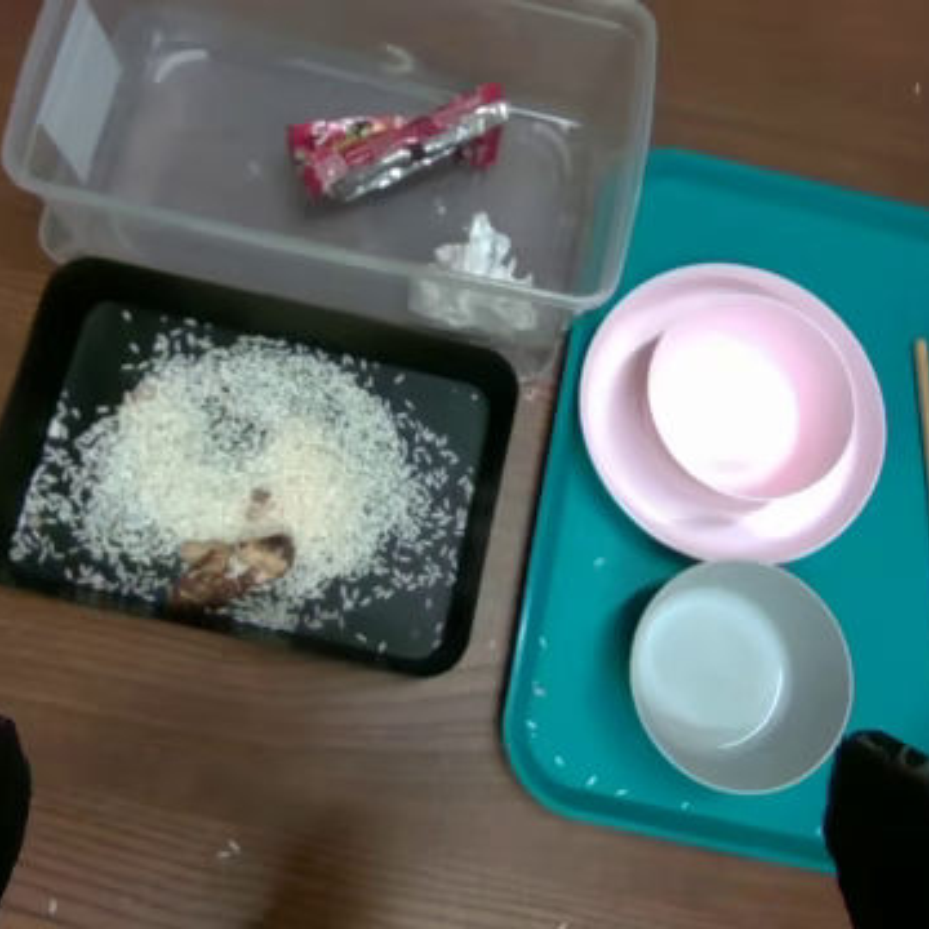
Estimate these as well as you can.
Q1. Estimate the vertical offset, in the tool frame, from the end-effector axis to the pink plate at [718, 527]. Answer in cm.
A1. The TCP, moving up or down in the tool frame to center on the pink plate at [718, 527], needs to go 17.6 cm down.

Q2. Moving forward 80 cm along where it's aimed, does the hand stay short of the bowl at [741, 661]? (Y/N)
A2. N

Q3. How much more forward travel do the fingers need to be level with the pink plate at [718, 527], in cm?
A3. About 35.4 cm, forward only.

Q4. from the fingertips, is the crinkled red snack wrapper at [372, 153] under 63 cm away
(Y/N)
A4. Y

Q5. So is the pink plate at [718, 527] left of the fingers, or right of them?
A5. Right!

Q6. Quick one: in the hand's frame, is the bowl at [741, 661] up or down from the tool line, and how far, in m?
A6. The gripper's vertical error to the bowl at [741, 661], expressed in its own frame, is 0.239 m down.

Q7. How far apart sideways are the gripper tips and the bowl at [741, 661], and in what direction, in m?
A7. 0.178 m to the right to line up with the bowl at [741, 661].

